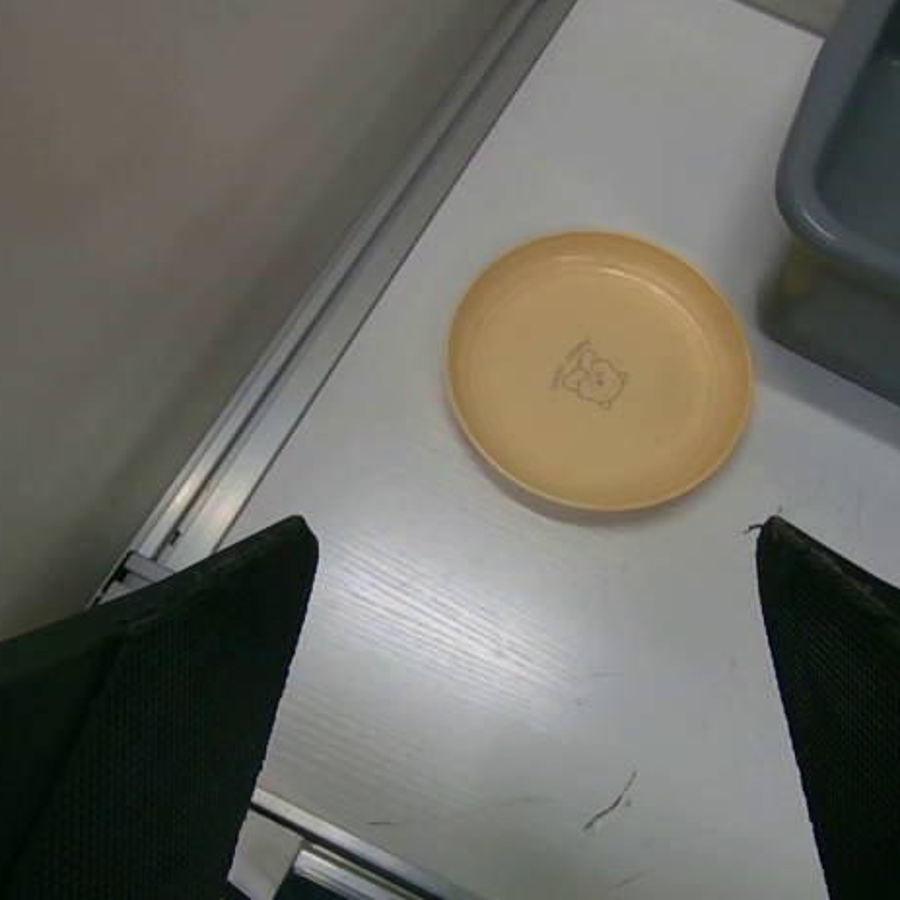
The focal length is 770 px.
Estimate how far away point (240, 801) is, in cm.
11.4
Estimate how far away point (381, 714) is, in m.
0.416
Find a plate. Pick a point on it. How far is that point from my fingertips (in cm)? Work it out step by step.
Where the fingertips would meet: pixel (530, 526), depth ≈ 14.9 cm
Plate: pixel (597, 366), depth ≈ 50.4 cm
Forward = object depth − fingertip depth = 50.4 − 14.9 = 35.5 cm
Right of the fingertips ≈ 3.0 cm
Down from the fingertips ≈ -6.6 cm
Distance = √(forward² + right² + down²) = √(35.5² + 3.0² + (-6.6)²) = 36.2 cm
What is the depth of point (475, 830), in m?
0.400
